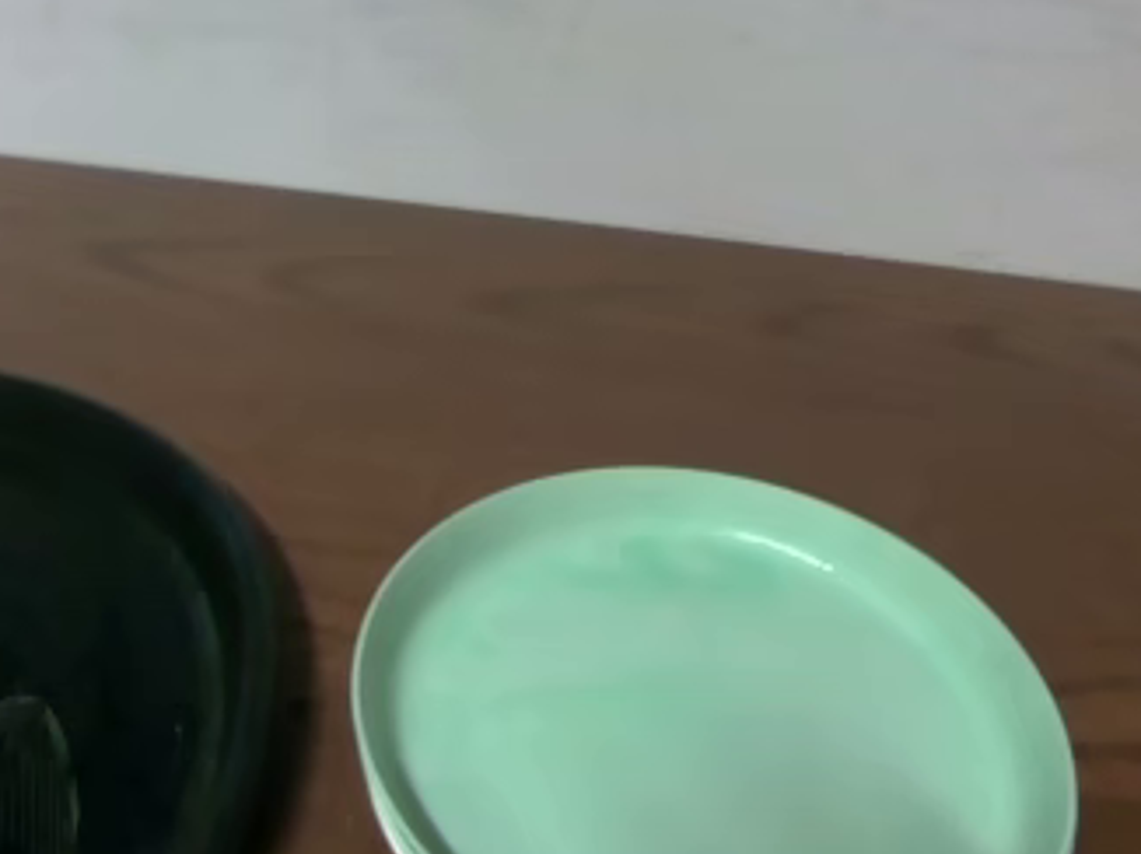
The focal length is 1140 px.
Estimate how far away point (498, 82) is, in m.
0.59
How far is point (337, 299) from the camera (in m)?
0.53
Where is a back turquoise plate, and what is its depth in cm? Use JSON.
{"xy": [708, 726], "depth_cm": 30.9}
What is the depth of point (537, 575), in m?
0.35
